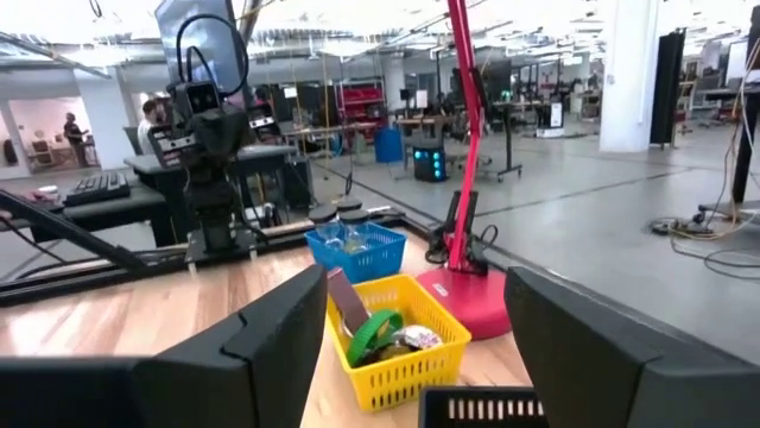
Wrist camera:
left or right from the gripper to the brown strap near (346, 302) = Left.
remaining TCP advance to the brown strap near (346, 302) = 27 centimeters.
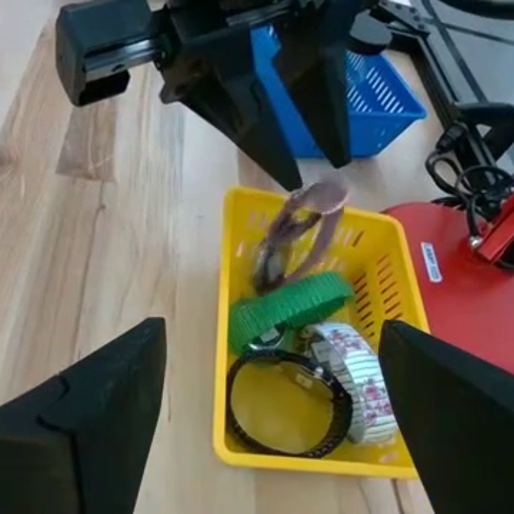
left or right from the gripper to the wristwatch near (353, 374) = Right.
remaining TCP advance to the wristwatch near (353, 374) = 11 centimeters.
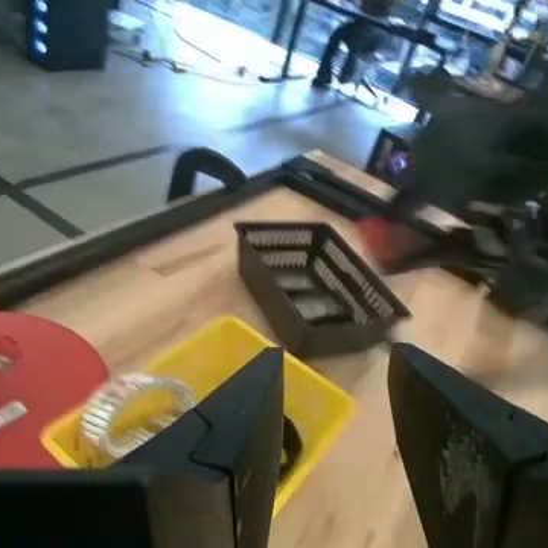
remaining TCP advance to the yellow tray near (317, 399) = 19 centimeters.
